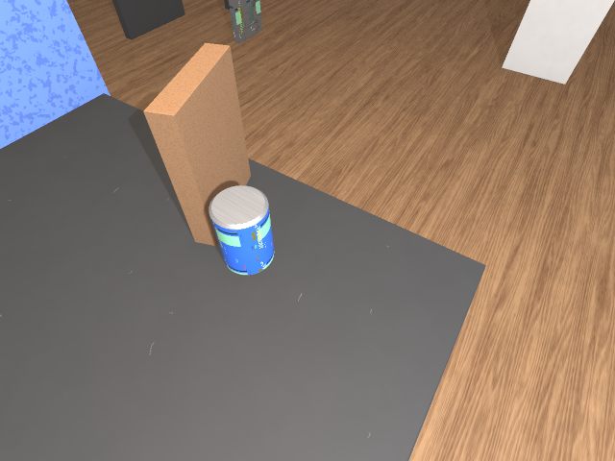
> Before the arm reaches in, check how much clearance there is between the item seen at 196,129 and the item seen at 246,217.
0.016 m.
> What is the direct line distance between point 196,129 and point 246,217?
0.117 m.
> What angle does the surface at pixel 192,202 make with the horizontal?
90 deg.
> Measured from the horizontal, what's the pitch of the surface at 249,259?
90 deg.
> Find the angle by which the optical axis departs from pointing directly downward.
39 deg.
